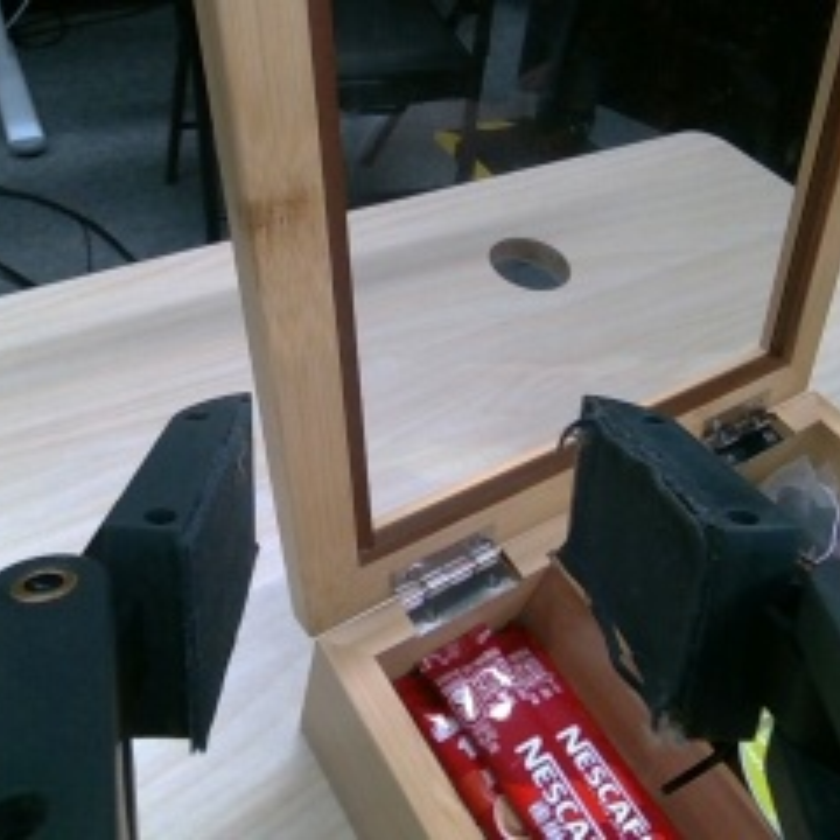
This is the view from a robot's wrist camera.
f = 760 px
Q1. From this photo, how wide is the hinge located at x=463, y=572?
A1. The hinge located at x=463, y=572 is roughly 18 millimeters across.

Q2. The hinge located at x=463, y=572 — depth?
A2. The hinge located at x=463, y=572 sits 231 millimeters from the camera.

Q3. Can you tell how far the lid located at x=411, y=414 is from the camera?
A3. Along the camera's viewing axis, the lid located at x=411, y=414 is 209 millimeters out.

